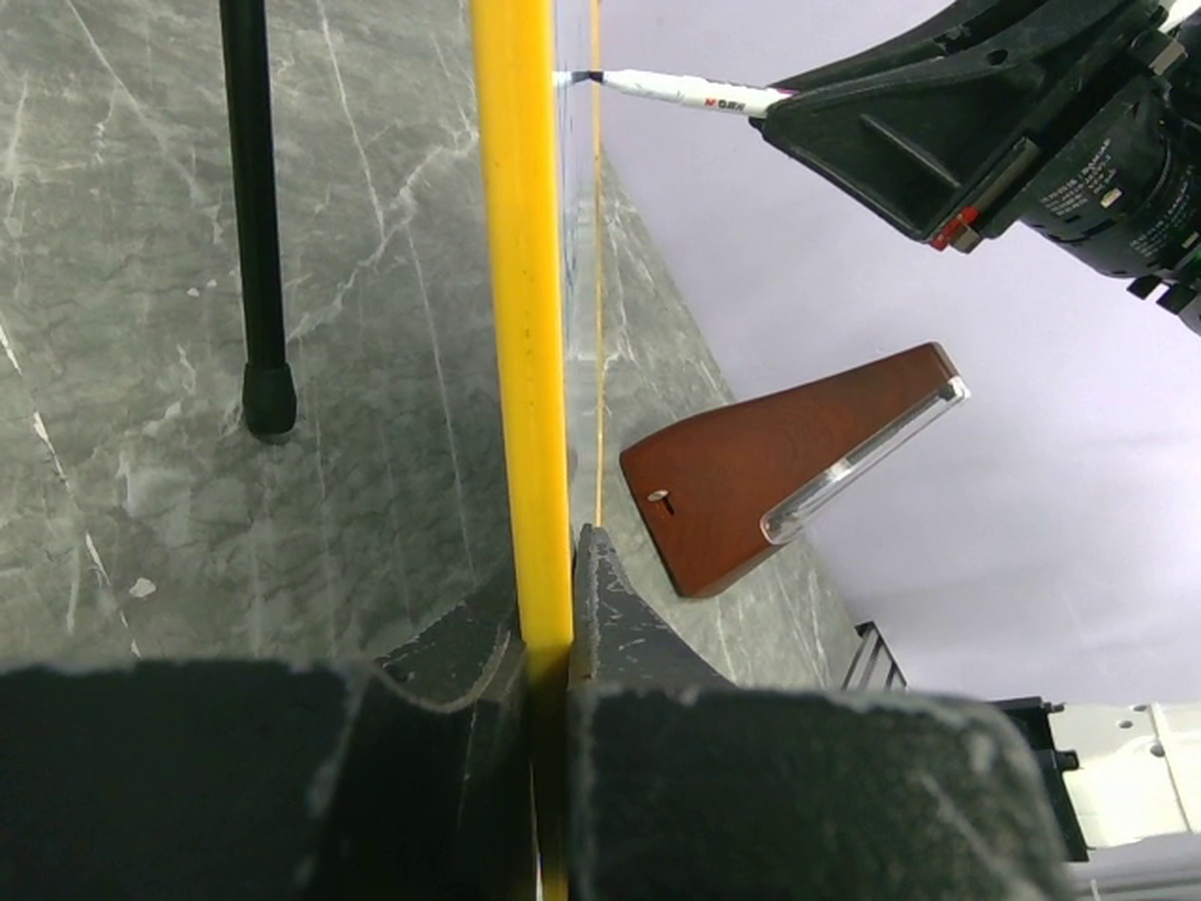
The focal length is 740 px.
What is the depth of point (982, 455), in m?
0.670
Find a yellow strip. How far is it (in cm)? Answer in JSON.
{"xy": [511, 29], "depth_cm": 5.7}
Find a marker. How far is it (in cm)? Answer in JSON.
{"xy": [678, 89], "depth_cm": 25.5}
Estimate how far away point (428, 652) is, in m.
0.083
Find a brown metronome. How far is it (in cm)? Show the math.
Position in the image: (727, 483)
Edges: (650, 531), (958, 376)
Span in the image = sqrt((958 - 650)^2 + (531 - 376)^2) = 345 px
True span ≈ 20.0 cm
Depth = focal length * true span / span in the image = 740 * 20.0 / 345 = 42.9 cm
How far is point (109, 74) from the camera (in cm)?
29.6
